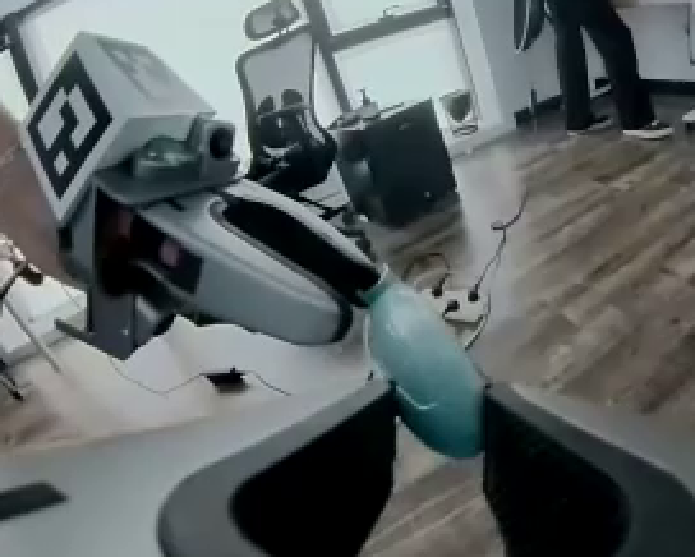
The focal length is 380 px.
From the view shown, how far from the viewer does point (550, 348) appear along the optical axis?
0.884m

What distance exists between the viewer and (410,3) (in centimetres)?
214.7

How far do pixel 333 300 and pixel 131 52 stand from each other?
180mm

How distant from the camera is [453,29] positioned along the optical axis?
223.3cm

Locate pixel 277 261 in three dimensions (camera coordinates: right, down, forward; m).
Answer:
(-0.031, -0.007, 0.176)

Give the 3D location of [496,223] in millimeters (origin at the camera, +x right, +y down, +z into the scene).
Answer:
(599, -213, 1460)

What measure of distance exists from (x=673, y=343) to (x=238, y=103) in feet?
8.225

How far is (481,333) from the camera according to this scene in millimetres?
1040

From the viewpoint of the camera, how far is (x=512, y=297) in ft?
3.581

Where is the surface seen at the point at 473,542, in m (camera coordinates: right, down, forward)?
(0.203, 0.493, 0.634)

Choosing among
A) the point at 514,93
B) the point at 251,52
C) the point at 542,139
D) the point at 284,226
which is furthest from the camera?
the point at 514,93

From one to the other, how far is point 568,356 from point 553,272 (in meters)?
0.348

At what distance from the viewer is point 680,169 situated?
1154 mm

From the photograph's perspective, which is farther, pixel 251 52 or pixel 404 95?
pixel 404 95

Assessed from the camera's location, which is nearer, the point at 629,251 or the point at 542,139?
the point at 629,251

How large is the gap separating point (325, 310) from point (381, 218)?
1.704m

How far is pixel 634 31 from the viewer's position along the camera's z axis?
1.752 meters

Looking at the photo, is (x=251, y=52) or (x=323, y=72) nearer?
(x=251, y=52)

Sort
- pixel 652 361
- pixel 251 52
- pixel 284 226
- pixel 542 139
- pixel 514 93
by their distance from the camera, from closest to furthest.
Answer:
pixel 284 226, pixel 652 361, pixel 251 52, pixel 542 139, pixel 514 93

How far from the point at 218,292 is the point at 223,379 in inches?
50.74

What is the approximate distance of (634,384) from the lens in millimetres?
692

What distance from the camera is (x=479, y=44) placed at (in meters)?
2.089

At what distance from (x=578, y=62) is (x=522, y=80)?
56.5 cm
